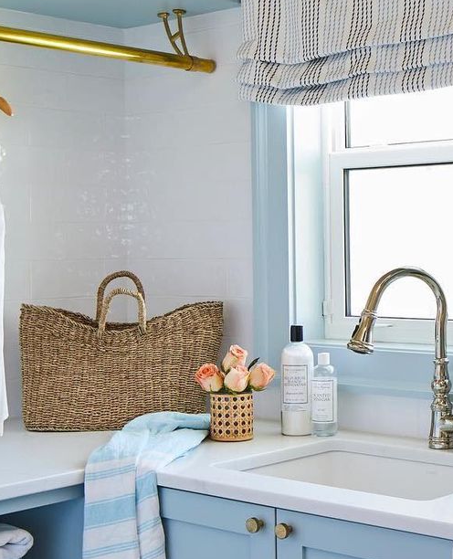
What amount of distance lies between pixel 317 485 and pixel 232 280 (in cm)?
89

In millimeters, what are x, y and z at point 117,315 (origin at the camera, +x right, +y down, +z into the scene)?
(-304, 102, 3093)

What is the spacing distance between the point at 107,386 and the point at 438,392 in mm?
796

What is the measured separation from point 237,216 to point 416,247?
48cm

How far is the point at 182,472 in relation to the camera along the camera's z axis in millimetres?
2155

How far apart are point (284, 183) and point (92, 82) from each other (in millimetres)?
679

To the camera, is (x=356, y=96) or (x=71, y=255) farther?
(x=71, y=255)

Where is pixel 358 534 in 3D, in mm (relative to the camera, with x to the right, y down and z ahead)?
(224, 433, 1842)

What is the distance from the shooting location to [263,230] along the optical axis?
272 centimetres

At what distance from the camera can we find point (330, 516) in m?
1.88

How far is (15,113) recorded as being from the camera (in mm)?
2865

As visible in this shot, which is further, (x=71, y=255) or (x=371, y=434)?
(x=71, y=255)

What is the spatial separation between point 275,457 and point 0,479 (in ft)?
1.97

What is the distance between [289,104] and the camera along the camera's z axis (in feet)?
8.64

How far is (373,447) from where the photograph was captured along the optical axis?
2.41 meters

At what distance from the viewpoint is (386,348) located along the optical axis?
2.54 metres

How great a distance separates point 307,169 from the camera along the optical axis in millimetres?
2745

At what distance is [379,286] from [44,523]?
2.89ft

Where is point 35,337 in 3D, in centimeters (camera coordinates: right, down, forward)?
(-45, 14, 264)

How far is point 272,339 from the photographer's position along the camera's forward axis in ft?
8.90
